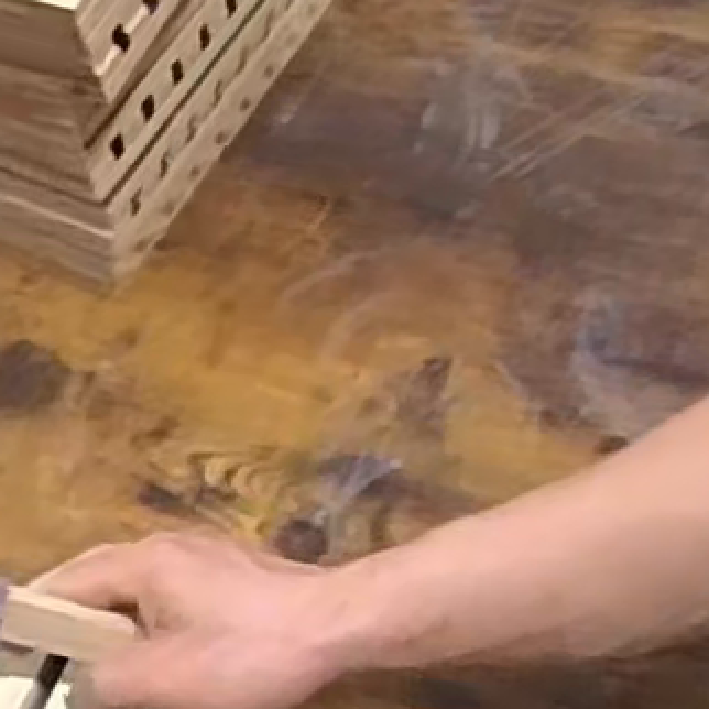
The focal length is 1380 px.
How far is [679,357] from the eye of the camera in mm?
743

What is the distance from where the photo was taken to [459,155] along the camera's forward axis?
827mm

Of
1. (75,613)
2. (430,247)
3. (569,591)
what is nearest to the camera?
(569,591)

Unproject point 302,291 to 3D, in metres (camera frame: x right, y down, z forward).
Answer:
(-0.029, -0.036, 0.782)

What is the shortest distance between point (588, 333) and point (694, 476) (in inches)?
10.42

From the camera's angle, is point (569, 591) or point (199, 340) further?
point (199, 340)

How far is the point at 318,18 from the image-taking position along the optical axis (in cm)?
89.4

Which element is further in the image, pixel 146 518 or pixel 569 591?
pixel 146 518

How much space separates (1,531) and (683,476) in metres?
0.373

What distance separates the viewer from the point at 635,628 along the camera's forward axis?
504 millimetres

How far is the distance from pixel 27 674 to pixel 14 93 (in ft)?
0.917

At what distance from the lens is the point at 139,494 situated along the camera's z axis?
727 mm

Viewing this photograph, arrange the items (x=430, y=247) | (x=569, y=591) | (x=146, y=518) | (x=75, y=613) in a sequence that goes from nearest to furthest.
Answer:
(x=569, y=591), (x=75, y=613), (x=146, y=518), (x=430, y=247)

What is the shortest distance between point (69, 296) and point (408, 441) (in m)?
0.219

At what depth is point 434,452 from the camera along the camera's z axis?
0.725 metres

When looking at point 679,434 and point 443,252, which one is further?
point 443,252

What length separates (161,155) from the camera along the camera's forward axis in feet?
2.462

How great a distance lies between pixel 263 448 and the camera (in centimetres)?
73.5

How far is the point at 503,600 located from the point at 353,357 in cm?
26.2

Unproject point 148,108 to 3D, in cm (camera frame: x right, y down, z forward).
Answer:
(-11.1, -13.3, 73.5)

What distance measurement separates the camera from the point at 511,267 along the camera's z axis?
2.558ft

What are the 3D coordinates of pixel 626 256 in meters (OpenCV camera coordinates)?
(0.150, -0.055, 0.782)

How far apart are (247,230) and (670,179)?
245 millimetres
